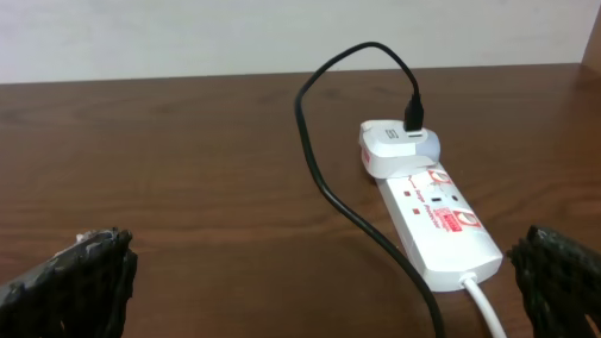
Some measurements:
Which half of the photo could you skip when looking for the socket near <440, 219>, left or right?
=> left
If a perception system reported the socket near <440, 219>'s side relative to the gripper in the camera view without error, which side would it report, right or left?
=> right
